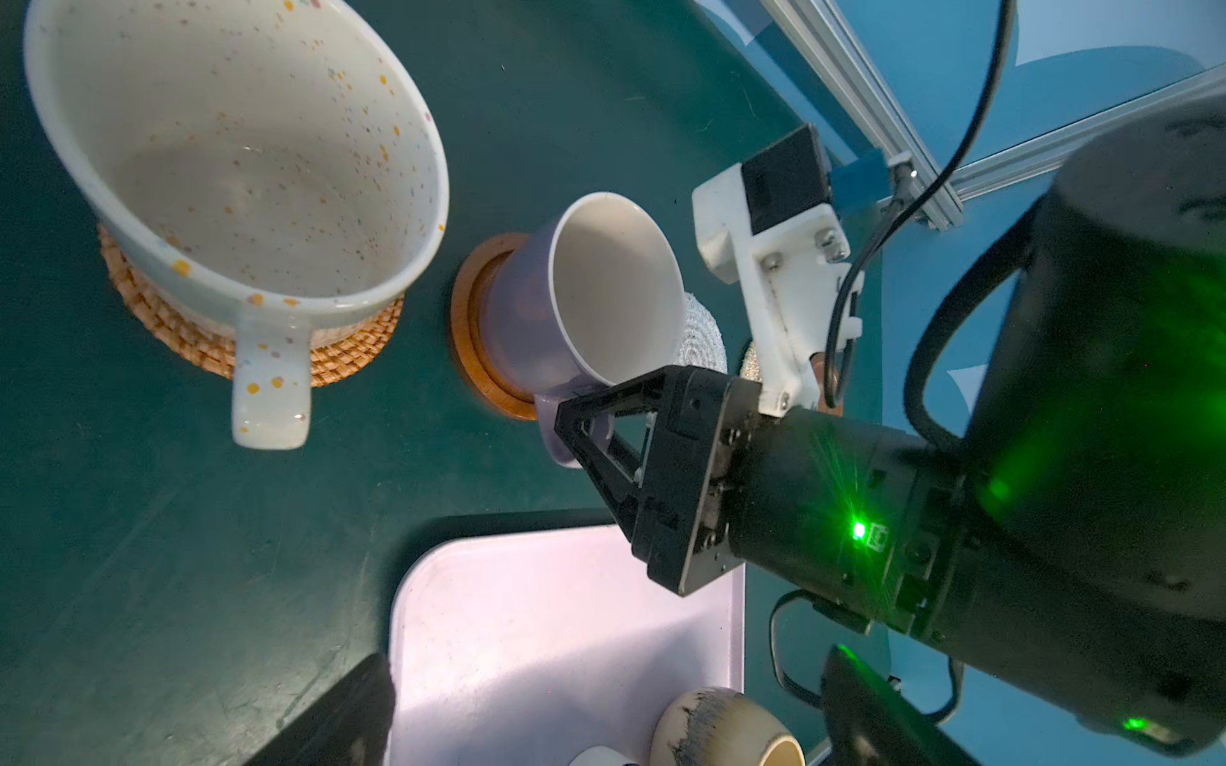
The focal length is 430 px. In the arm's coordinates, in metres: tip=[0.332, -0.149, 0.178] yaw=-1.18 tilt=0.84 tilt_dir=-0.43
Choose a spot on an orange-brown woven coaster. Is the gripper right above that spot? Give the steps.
Orange-brown woven coaster: at (202, 346)
Going straight down, the gripper lands at: (396, 540)
Offset right in the picture: about -0.077 m
Offset up in the picture: about 0.084 m
Picture right, in the arm's axes = (cos(yaw), sin(yaw)) = (cos(-1.18), sin(-1.18)) = (0.381, -0.925)
Picture up, in the arm's axes = (-sin(yaw), cos(yaw)) = (0.925, 0.381)
Move = offset right * picture right + offset up * picture up = -0.077 * (0.381, -0.925) + 0.084 * (0.925, 0.381) = (0.048, 0.103) m
Goal = tip + move = (0.332, -0.149) + (0.048, 0.103) = (0.380, -0.046) m
Length of the move = sqrt(0.048^2 + 0.103^2) = 0.114 m
Lined up (within 0.02 m)? 0.114 >= 0.02, so no
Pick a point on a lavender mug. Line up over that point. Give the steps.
Lavender mug: at (543, 317)
Going straight down, the gripper lands at: (396, 540)
Offset right in the picture: about 0.035 m
Offset up in the picture: about 0.097 m
Picture right, in the arm's axes = (cos(yaw), sin(yaw)) = (cos(-1.18), sin(-1.18)) = (0.381, -0.925)
Picture up, in the arm's axes = (-sin(yaw), cos(yaw)) = (0.925, 0.381)
Move = offset right * picture right + offset up * picture up = 0.035 * (0.381, -0.925) + 0.097 * (0.925, 0.381) = (0.103, 0.005) m
Goal = tip + move = (0.332, -0.149) + (0.103, 0.005) = (0.435, -0.144) m
Length of the move = sqrt(0.103^2 + 0.005^2) = 0.103 m
Lined up before moving (within 0.02 m)? 0.103 >= 0.02, so no
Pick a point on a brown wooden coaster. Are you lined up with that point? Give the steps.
Brown wooden coaster: at (500, 394)
Going straight down, the gripper lands at: (396, 540)
Offset right in the picture: about 0.051 m
Offset up in the picture: about 0.073 m
Picture right, in the arm's axes = (cos(yaw), sin(yaw)) = (cos(-1.18), sin(-1.18)) = (0.381, -0.925)
Picture up, in the arm's axes = (-sin(yaw), cos(yaw)) = (0.925, 0.381)
Move = offset right * picture right + offset up * picture up = 0.051 * (0.381, -0.925) + 0.073 * (0.925, 0.381) = (0.087, -0.019) m
Goal = tip + move = (0.332, -0.149) + (0.087, -0.019) = (0.419, -0.168) m
Length of the move = sqrt(0.087^2 + (-0.019)^2) = 0.089 m
Lined up (within 0.02 m)? 0.089 >= 0.02, so no
